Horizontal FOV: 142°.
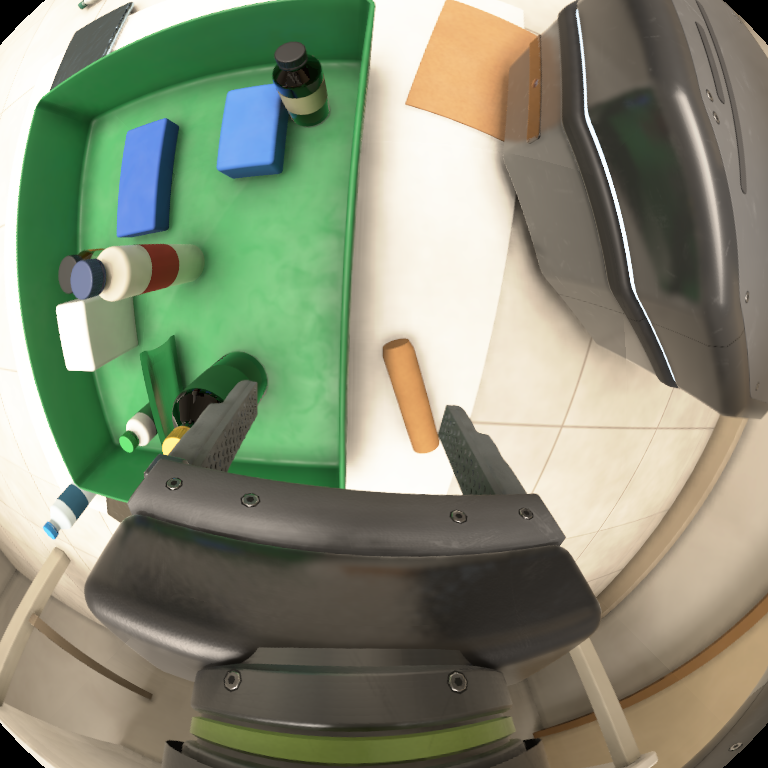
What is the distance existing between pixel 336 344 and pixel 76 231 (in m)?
0.415

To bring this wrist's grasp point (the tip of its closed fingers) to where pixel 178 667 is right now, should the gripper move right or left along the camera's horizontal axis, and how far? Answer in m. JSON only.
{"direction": "left", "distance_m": 0.026}

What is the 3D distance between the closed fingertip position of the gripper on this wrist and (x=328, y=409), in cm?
21.5

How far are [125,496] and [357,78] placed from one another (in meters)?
0.569

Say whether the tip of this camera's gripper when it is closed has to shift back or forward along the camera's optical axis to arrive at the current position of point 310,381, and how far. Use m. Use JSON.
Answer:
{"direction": "forward", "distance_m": 0.192}

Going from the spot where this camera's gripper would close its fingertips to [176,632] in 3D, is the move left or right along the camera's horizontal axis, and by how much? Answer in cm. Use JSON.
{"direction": "left", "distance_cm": 1.6}

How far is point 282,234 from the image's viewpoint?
28.6 centimetres

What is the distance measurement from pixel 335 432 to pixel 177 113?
0.460m

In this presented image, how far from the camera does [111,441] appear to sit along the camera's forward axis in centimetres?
35.7

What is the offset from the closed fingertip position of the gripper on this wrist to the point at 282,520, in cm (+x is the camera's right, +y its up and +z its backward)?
(-0.5, -1.6, 10.2)

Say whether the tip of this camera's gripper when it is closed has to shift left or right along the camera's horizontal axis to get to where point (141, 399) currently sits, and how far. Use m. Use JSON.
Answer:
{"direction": "left", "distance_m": 0.326}

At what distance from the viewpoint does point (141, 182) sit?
0.687 feet

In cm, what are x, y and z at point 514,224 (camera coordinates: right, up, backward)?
(15.5, 18.9, -31.1)

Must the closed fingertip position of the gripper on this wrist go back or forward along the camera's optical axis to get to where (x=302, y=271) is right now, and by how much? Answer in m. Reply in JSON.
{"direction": "forward", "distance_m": 0.142}

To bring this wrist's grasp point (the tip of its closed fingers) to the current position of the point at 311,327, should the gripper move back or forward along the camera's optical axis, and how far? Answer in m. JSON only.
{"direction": "forward", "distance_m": 0.167}

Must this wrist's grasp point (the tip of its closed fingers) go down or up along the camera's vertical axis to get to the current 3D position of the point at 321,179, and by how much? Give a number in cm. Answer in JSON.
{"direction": "up", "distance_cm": 22.5}

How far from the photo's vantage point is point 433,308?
1.109 feet

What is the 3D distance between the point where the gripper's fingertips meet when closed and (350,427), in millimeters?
233

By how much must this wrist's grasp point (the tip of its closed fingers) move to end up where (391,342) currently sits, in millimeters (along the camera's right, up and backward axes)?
(26, 60, -178)

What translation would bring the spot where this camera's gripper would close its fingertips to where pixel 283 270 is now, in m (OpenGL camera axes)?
(-0.089, 0.135, -0.140)
